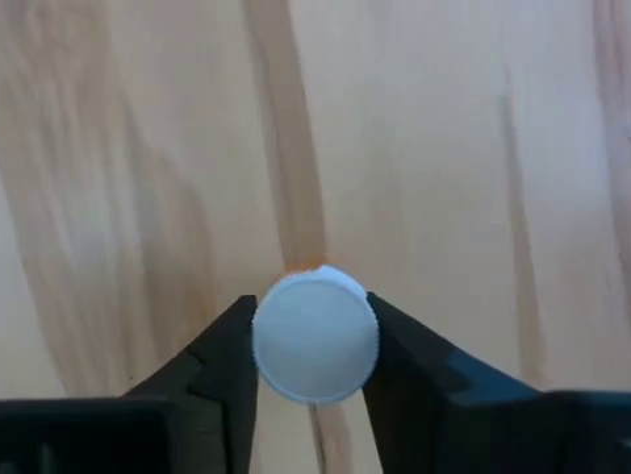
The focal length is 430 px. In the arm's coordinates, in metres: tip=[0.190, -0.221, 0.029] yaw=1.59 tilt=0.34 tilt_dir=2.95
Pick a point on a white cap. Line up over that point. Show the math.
White cap: at (272, 345)
Going straight down, the gripper lands at: (302, 315)
Offset right in the picture ~ -0.011 m
Offset up in the picture ~ 0.000 m
Picture right, in the arm's axes = (cos(yaw), sin(yaw)) = (cos(1.59), sin(1.59)) = (-0.019, 1.000)
Picture up, in the arm's axes = (-sin(yaw), cos(yaw)) = (-1.000, -0.019)
Move = offset right * picture right + offset up * picture up = -0.011 * (-0.019, 1.000) + 0.000 * (-1.000, -0.019) = (0.000, -0.011) m
Target = tip + move = (0.190, -0.221) + (0.000, -0.011) = (0.190, -0.232) m
Distance to move = sqrt(0.000**2 + (-0.011)**2) = 0.011 m
Already lined up (within 0.02 m)? 0.011 < 0.02, so yes
